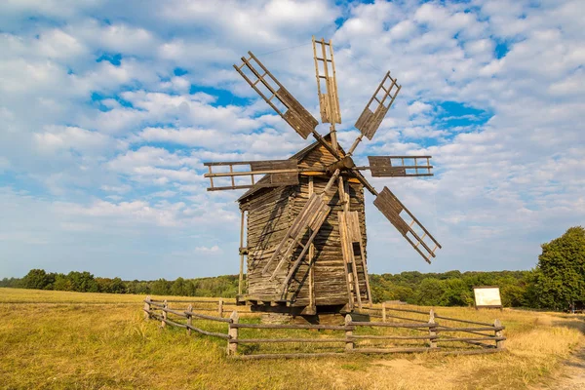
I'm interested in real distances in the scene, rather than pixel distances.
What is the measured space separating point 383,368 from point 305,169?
25.5ft

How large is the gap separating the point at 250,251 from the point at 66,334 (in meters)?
8.60

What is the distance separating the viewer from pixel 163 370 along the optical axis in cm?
773

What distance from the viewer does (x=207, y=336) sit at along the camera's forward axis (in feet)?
36.8

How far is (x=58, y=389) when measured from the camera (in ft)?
20.2

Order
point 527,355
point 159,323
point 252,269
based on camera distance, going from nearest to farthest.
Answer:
point 527,355, point 159,323, point 252,269

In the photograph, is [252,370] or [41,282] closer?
[252,370]

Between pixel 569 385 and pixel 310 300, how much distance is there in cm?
793

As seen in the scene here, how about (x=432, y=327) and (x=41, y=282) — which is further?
(x=41, y=282)

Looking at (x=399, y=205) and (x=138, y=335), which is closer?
(x=138, y=335)

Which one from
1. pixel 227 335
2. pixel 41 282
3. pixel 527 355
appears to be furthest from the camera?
pixel 41 282

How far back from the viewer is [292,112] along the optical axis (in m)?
14.4

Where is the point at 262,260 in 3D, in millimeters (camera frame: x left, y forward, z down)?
(1334, 16234, 2952)

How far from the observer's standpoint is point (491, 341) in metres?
13.3

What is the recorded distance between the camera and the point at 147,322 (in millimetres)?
14500

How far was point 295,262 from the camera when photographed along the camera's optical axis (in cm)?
1319

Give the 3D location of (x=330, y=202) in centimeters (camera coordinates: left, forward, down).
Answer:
(-157, 1515, 31)

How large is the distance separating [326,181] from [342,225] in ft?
7.38

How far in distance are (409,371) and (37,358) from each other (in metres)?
8.78

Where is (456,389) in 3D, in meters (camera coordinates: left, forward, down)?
(-3.45, 7.61, 4.09)

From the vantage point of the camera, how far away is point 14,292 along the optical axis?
1537 inches

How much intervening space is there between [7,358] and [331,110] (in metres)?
13.2

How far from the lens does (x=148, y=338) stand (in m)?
10.5
